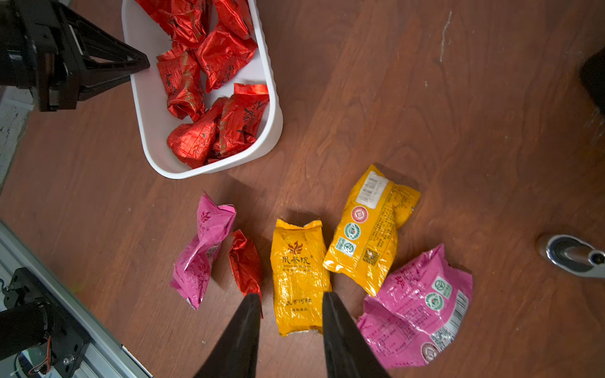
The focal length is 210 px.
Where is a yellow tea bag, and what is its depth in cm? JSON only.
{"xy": [381, 202], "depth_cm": 19.6}
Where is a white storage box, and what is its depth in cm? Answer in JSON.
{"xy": [146, 36], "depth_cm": 28.4}
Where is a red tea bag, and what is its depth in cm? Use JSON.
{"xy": [225, 53], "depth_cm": 26.8}
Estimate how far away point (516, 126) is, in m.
0.20
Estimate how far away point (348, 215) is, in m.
0.20
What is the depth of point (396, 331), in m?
0.19
